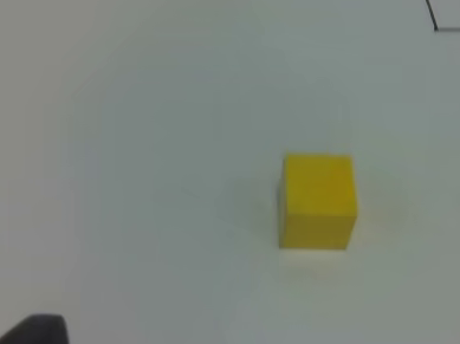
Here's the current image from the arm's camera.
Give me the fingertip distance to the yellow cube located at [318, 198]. About 9.9 in from the yellow cube located at [318, 198].
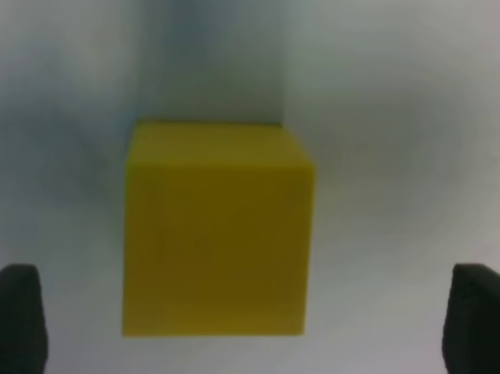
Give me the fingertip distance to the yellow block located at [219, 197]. About 0.8 in from the yellow block located at [219, 197].
